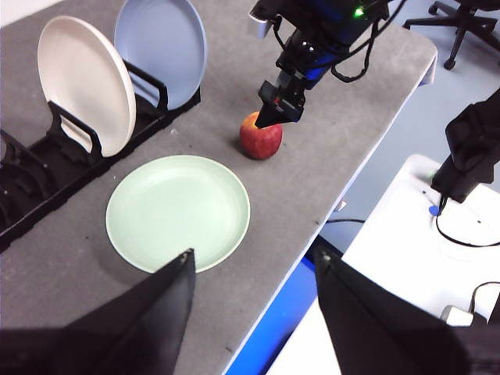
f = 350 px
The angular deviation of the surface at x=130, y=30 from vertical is 36°.
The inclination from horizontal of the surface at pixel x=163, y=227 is 2°.
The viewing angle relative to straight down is 34°.
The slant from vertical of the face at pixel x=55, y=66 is 27°.
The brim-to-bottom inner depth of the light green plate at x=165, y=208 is 1.8 cm.
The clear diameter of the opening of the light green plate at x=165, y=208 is 18.1 cm.
